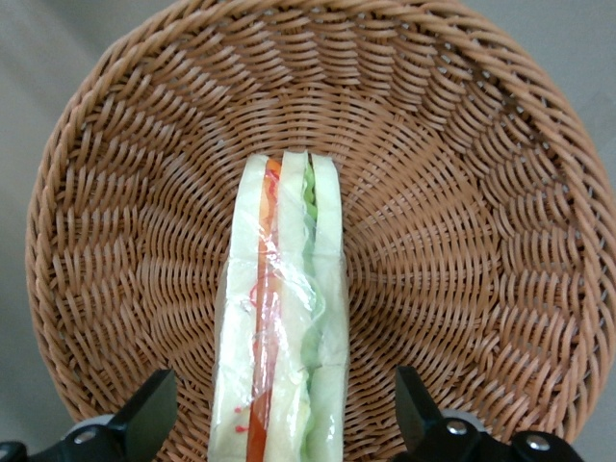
the sandwich at (288, 319) depth estimate: 14.5cm.
front-most of the basket at (461, 192), the surface at (501, 55): The surface at (501, 55).
greater camera distance (the surface at (429, 355), the surface at (344, 275)): The surface at (429, 355).
the surface at (539, 221) distance from viewpoint: 18.0cm.
real distance the surface at (344, 275) to the sandwich at (288, 319): 3.5cm.
the surface at (407, 342) depth: 22.1cm.
